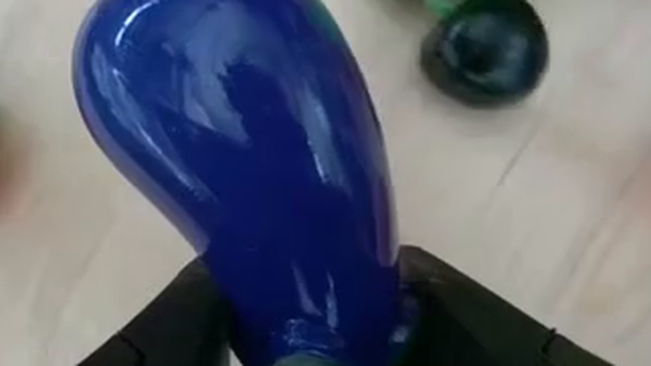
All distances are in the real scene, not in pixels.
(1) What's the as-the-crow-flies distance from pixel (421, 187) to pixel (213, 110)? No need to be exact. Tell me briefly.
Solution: My estimate is 8 centimetres.
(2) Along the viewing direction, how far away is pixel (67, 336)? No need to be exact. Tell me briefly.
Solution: Around 15 centimetres.
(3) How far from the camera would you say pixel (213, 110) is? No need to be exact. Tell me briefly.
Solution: Somewhere near 8 centimetres.
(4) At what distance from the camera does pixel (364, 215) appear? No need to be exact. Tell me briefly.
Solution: Maybe 8 centimetres.
